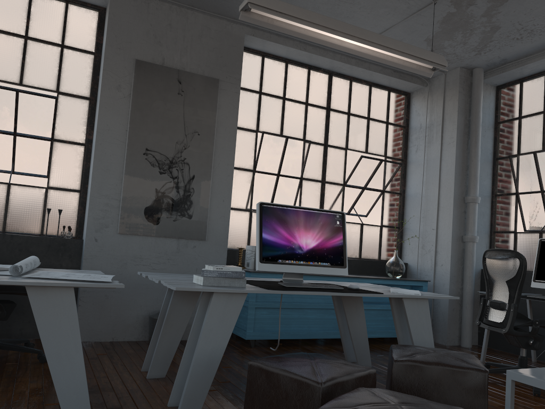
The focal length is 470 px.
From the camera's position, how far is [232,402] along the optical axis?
2829 mm

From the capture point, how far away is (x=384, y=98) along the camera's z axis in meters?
6.17

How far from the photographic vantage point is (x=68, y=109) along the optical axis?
447cm

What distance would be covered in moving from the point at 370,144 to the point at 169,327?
12.5ft

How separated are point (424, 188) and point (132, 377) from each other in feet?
13.8

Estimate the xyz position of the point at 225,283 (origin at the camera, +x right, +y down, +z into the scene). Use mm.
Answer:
(-277, 384, 2771)

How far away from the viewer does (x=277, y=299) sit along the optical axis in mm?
4565

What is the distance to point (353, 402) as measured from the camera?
170 centimetres

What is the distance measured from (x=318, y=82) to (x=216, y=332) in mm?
3934

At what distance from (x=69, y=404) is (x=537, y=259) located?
4.16m

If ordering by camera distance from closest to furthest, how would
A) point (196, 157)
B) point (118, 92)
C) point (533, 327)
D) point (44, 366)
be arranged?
point (44, 366)
point (533, 327)
point (118, 92)
point (196, 157)

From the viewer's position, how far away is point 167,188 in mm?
4525

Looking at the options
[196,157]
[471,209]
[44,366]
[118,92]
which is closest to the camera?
[44,366]

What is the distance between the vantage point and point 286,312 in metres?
4.60

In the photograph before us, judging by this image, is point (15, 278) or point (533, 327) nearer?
point (15, 278)

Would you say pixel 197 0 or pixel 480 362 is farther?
pixel 197 0

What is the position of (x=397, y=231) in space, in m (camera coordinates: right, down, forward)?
(1.64, 0.19, 6.19)

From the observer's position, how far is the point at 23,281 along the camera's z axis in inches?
85.8

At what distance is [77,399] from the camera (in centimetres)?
230

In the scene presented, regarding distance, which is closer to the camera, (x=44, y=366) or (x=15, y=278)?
(x=15, y=278)

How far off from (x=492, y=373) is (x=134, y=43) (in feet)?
14.5

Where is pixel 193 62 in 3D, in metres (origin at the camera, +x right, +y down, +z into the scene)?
(-0.79, -1.54, 4.70)

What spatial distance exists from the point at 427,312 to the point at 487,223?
291 cm
